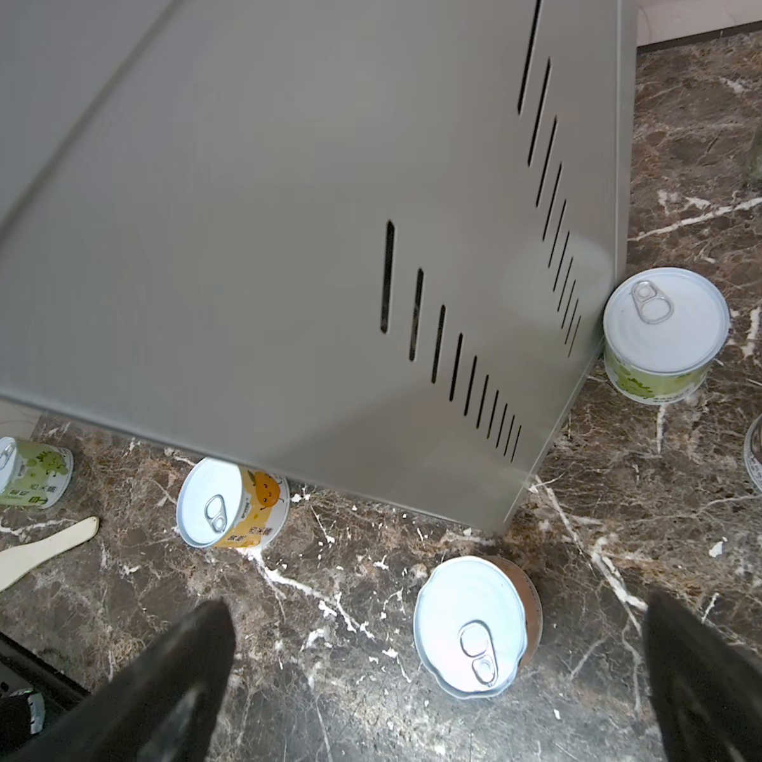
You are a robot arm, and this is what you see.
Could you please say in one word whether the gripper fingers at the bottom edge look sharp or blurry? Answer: Blurry
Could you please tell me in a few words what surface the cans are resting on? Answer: A brown marble-patterned surface
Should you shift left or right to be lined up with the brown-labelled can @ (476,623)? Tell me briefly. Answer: My answer: right.
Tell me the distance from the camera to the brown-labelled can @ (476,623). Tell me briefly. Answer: Roughly 0.266 m.
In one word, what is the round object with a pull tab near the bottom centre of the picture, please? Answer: Can
